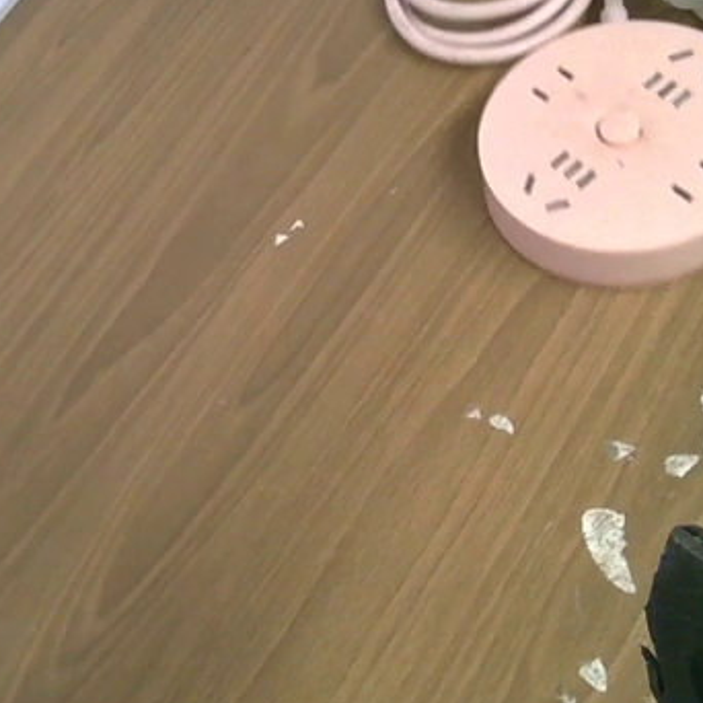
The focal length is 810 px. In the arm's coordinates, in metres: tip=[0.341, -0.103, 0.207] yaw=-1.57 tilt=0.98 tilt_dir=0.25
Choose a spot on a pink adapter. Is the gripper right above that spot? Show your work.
Pink adapter: at (625, 140)
Where the gripper would land: (478, 669)
Gap right in the picture: about 0.077 m
Gap up in the picture: about 0.165 m
Picture right, in the arm's axes = (cos(yaw), sin(yaw)) = (cos(-1.57), sin(-1.57)) = (0.001, -1.000)
Picture up, in the arm's axes = (-sin(yaw), cos(yaw)) = (1.000, 0.001)
Move = gap right * picture right + gap up * picture up = 0.077 * (0.001, -1.000) + 0.165 * (1.000, 0.001) = (0.165, -0.077) m
Goal = tip + move = (0.341, -0.103) + (0.165, -0.077) = (0.506, -0.180) m
Distance to move = sqrt(0.165^2 + (-0.077)^2) = 0.182 m
Lined up (within 0.02 m)? 0.182 >= 0.02, so no
